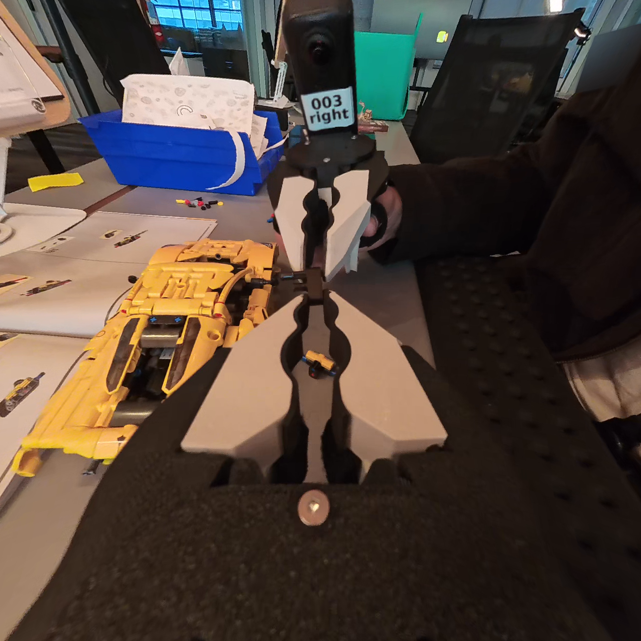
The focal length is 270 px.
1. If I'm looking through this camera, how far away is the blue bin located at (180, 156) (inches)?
approximately 18.0 inches
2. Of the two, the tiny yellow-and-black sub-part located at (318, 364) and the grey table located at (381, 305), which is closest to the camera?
the tiny yellow-and-black sub-part
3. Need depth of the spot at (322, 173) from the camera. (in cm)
approximately 21.1 centimetres
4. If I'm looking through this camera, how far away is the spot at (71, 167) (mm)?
approximately 2240 millimetres
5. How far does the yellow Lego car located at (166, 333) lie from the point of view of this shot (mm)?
approximately 175 millimetres
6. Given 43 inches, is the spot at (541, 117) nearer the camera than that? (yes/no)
no
